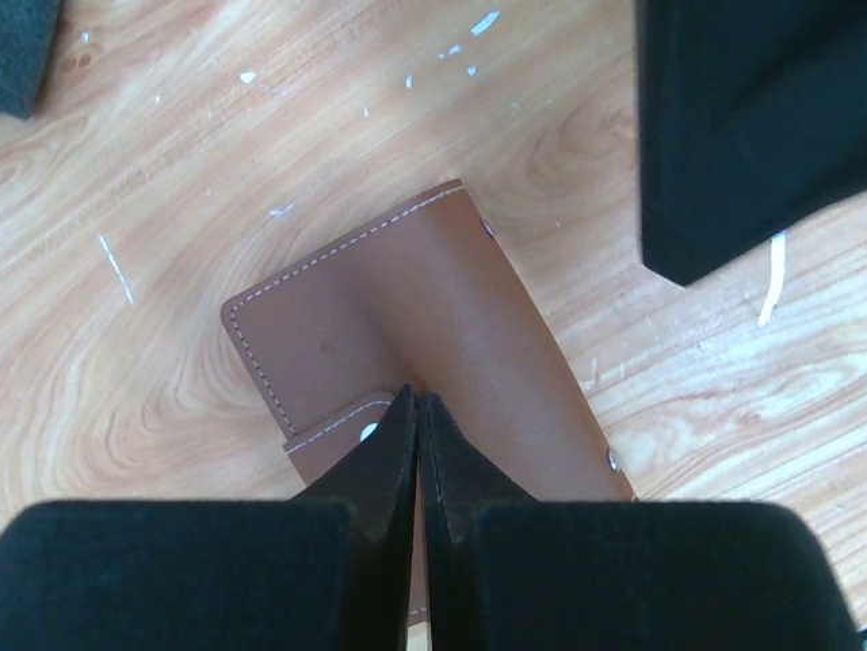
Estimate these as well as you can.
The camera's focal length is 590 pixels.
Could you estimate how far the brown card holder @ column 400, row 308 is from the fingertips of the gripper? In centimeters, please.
2.6 cm
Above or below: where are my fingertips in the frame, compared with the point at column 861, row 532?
above
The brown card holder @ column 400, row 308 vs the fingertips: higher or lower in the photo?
higher
